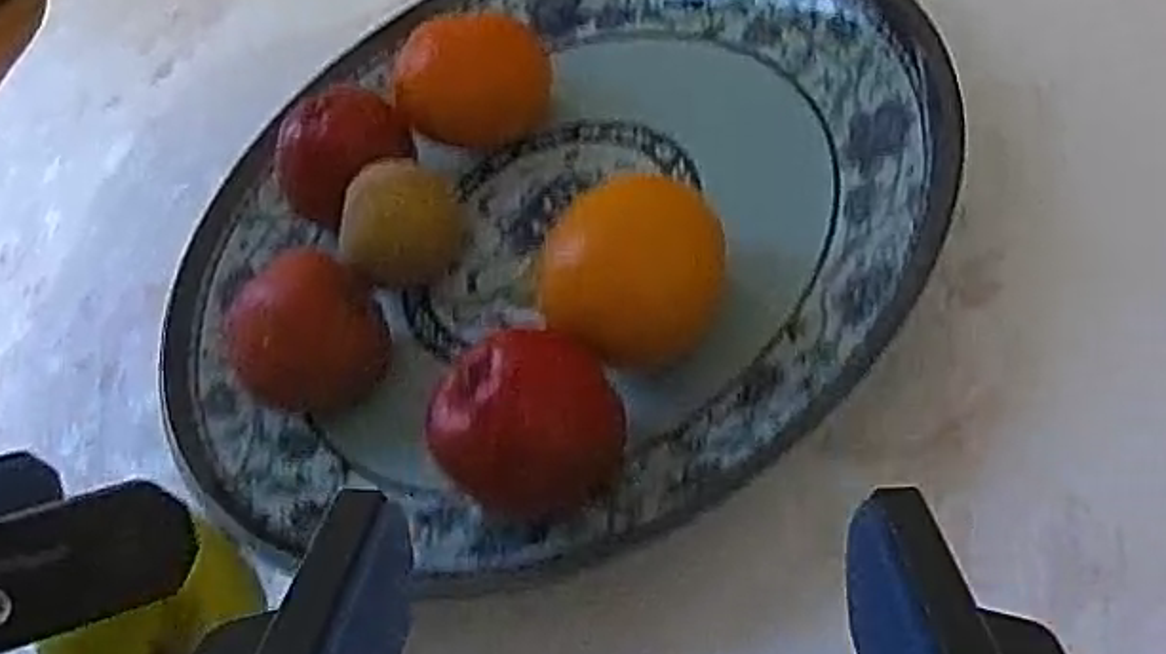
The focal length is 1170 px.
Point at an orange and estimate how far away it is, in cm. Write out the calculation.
Position in the image: (638, 257)
Opposite edges: (553, 226), (718, 309)
Span in the image = √((718 - 553)² + (309 - 226)²) = 185 px
Real span ≈ 3.2 cm
Distance from the camera = focal length · real span / span in the image = 1170 · 3.2 / 185 = 20.2 cm
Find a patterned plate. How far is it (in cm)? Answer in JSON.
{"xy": [744, 61], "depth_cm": 25.8}
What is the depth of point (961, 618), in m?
0.093
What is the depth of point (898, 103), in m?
0.224
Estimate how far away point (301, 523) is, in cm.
20.6
